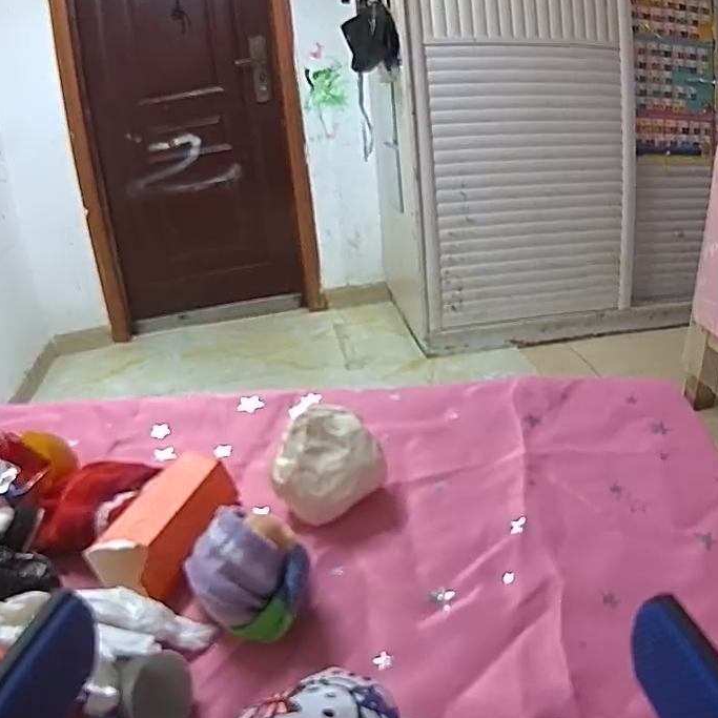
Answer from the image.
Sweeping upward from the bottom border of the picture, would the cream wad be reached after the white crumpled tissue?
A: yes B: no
A
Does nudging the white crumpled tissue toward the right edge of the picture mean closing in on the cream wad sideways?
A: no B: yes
B
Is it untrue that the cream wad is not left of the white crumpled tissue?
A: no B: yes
A
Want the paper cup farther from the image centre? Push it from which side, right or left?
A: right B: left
A
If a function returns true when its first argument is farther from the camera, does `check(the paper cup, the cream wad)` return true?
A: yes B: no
B
